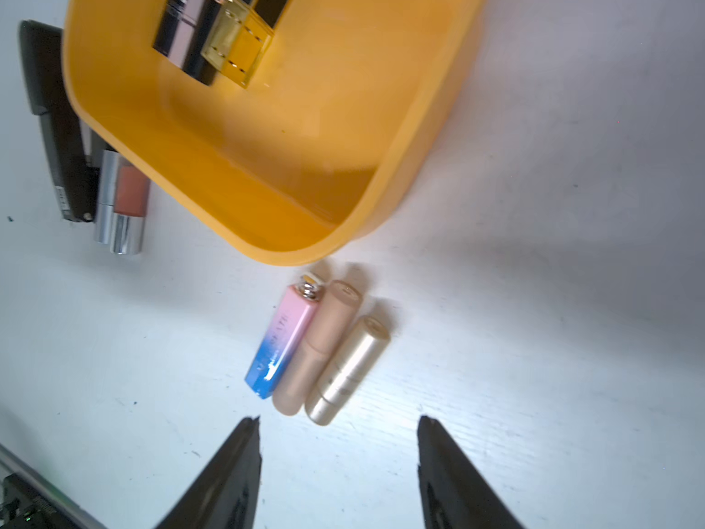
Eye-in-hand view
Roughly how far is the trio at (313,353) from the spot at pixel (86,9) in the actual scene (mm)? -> 251 mm
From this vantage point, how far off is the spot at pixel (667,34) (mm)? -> 129 mm
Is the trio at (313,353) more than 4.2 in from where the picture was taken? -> yes
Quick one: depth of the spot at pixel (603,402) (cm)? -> 14.2 cm
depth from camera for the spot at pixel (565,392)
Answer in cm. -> 14.7 cm
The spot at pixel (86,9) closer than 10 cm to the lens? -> no
